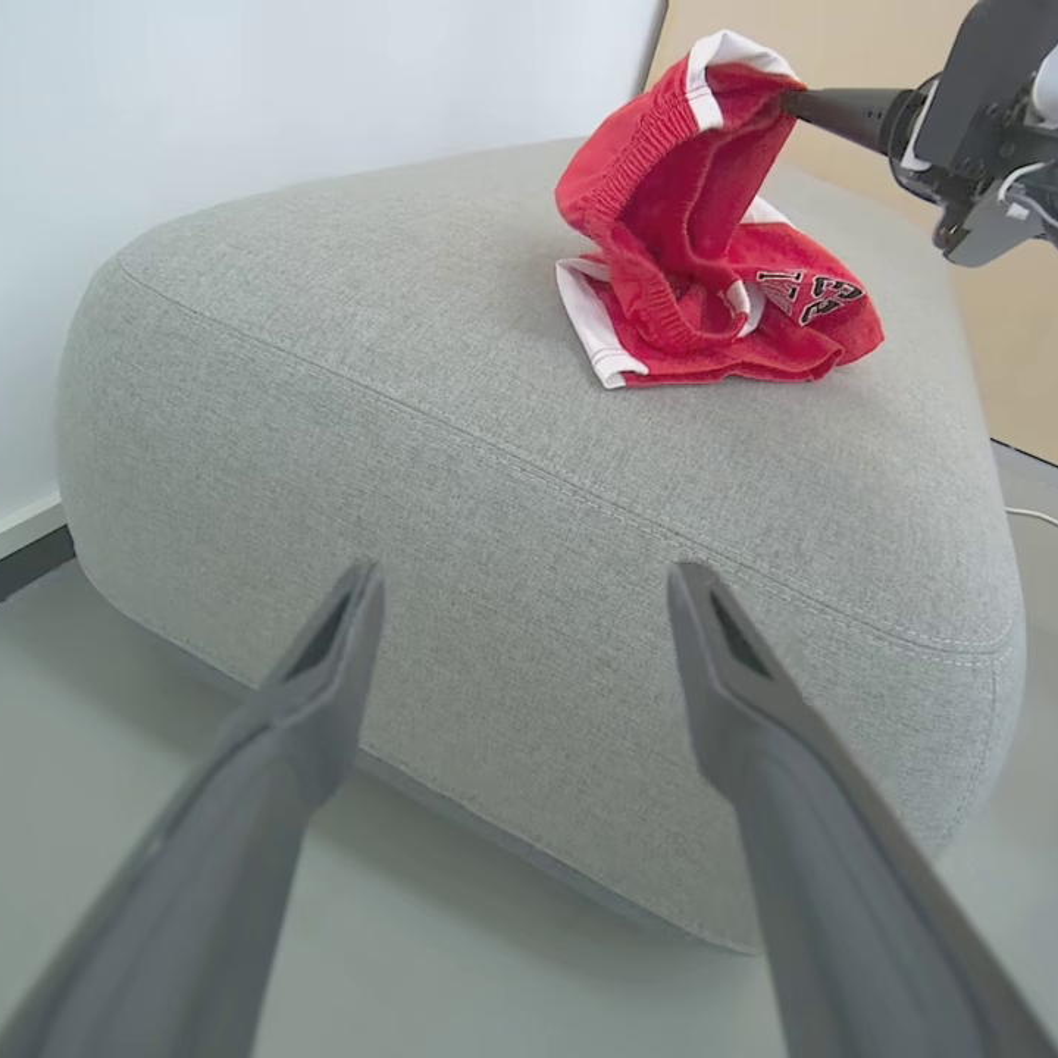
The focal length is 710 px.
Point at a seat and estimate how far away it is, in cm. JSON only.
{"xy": [522, 440], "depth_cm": 33.0}
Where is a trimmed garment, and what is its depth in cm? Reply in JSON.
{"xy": [697, 250], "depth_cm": 36.4}
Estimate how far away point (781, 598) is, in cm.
31.3
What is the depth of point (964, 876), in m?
0.595
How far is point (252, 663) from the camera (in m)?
0.417
